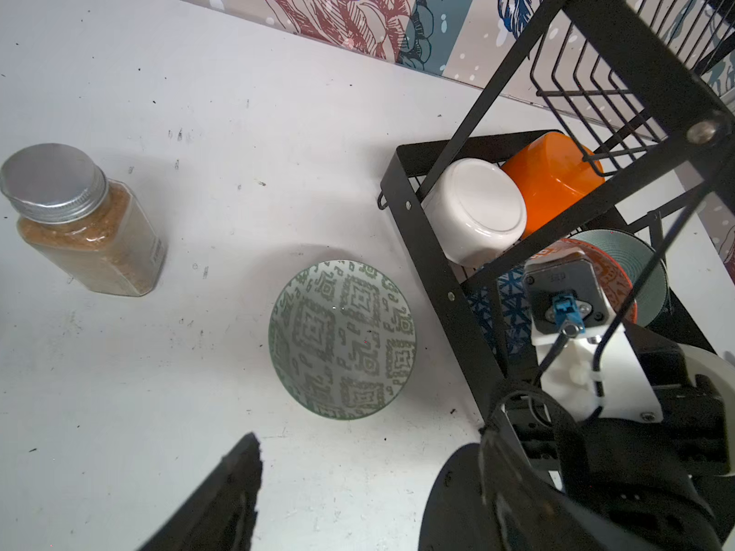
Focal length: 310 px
in-hand camera vertical offset from the gripper axis to the spice jar near <83, 222> - Up by 2.9 centimetres.
fingers to the spice jar near <83, 222> forward along the gripper's pointing direction - 11.4 centimetres.
fingertips to the white bowl near <476, 207> - 26.6 centimetres.
sideways offset of the spice jar near <83, 222> from fingertips - Left by 16.5 centimetres.
